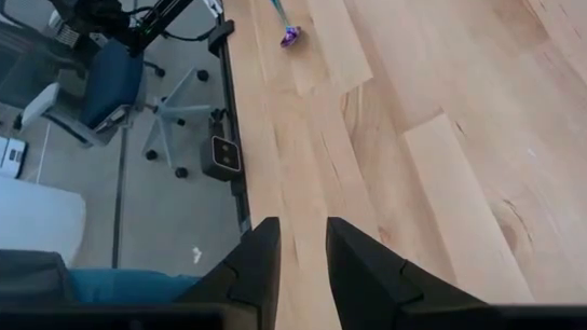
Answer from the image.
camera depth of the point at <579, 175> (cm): 25.9
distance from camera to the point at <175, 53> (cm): 269.0
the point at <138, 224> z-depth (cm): 221.6
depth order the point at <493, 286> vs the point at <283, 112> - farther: point at <283, 112>
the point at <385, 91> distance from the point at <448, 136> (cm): 8.6
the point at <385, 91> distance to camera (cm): 37.5
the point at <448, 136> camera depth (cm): 32.1
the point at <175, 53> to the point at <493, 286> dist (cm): 281.8
